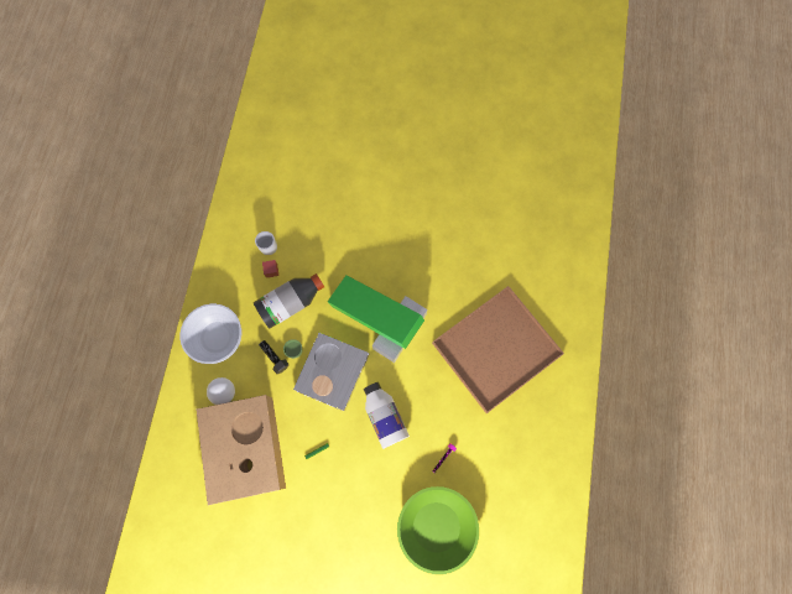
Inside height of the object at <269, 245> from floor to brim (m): 0.030 m
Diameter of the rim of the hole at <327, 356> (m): 0.049 m
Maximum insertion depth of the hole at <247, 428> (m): 0.011 m
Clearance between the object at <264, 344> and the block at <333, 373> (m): 0.027 m
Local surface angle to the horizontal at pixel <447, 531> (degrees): 0°
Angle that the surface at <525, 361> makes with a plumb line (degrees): 90°
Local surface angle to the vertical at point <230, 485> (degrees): 90°
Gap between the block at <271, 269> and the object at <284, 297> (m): 0.030 m
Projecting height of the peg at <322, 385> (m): 0.013 m
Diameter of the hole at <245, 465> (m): 0.023 m
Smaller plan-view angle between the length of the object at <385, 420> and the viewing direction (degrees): 24°
